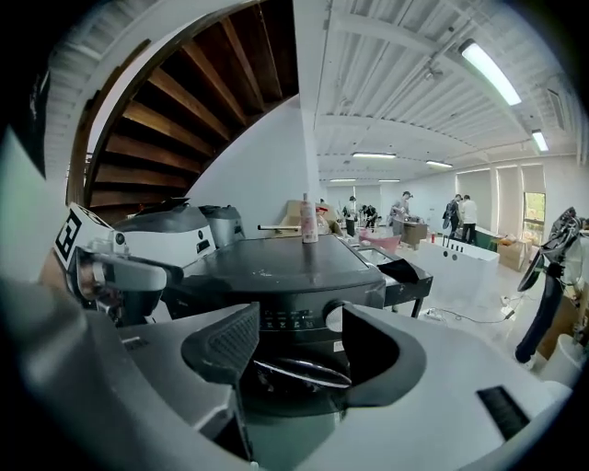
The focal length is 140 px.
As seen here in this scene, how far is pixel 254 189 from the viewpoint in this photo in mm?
1629

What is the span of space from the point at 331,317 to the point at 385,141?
4044 mm

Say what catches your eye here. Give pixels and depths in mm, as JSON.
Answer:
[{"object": "dial", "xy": [331, 315], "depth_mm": 237}, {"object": "washing machine", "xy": [277, 268], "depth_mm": 366}]

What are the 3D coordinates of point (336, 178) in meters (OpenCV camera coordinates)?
(1.379, -2.196, 4.735)

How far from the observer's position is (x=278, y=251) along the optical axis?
1.695ft

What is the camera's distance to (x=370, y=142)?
9.141ft

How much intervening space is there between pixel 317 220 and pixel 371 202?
4.897m

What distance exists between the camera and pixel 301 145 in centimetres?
154.0

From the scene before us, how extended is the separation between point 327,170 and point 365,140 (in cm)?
204.5

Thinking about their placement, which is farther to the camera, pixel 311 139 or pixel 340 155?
pixel 340 155

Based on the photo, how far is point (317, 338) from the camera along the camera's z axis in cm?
25.8

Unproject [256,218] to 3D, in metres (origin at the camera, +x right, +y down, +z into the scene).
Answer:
(-0.539, -0.252, 1.723)

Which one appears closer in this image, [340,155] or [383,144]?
[383,144]

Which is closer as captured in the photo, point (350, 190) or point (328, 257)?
point (328, 257)

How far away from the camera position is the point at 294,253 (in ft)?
1.572

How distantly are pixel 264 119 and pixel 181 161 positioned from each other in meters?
1.104

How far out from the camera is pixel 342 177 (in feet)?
15.792

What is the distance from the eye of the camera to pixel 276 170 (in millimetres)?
1592
